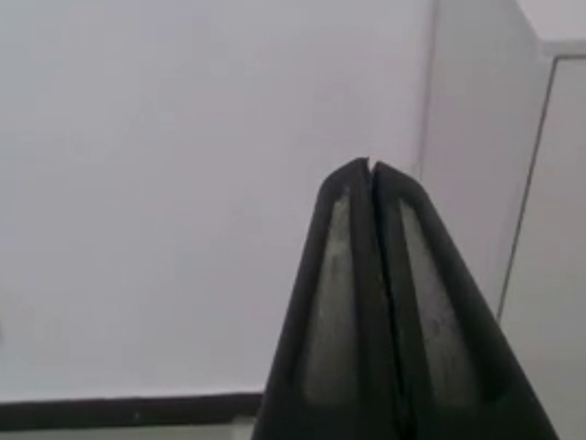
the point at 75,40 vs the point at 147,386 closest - The point at 75,40
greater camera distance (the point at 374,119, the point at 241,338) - The point at 241,338
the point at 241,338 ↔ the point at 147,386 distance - 0.142 m
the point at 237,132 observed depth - 0.641 m
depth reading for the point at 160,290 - 0.761 m
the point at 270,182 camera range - 0.676 m
